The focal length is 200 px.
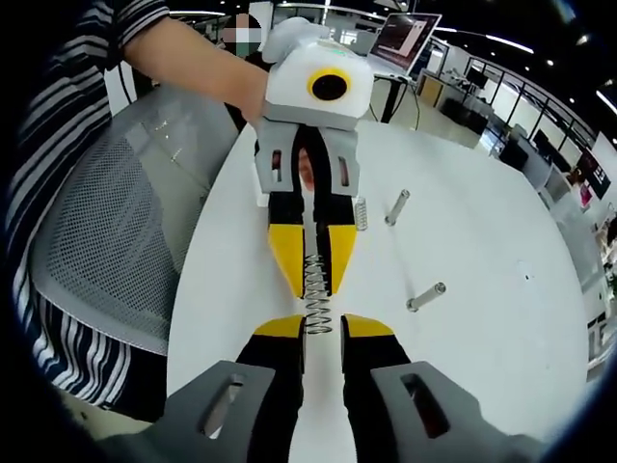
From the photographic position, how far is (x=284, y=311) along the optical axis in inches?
7.54

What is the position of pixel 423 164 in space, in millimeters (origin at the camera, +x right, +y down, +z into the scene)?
(240, -144, 395)

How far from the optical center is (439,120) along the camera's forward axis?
10.616 feet

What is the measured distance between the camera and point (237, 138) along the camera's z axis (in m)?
0.39

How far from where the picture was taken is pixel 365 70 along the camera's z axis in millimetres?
99

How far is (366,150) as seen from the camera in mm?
392

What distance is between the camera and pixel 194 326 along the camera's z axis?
16.6cm

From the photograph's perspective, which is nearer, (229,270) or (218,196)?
(229,270)

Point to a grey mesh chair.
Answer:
(107, 241)

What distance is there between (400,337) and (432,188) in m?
0.29

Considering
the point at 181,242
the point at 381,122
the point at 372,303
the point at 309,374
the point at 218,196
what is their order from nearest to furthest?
the point at 309,374 → the point at 372,303 → the point at 181,242 → the point at 218,196 → the point at 381,122

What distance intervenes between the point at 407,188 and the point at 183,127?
1.341 ft

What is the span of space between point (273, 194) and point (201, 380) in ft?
0.37

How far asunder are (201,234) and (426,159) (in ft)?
1.57

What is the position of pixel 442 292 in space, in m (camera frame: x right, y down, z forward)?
(0.116, 0.059, 0.156)

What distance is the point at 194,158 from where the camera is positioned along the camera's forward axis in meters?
0.30

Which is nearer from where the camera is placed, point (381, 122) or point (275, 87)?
point (275, 87)

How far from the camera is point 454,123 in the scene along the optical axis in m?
3.38
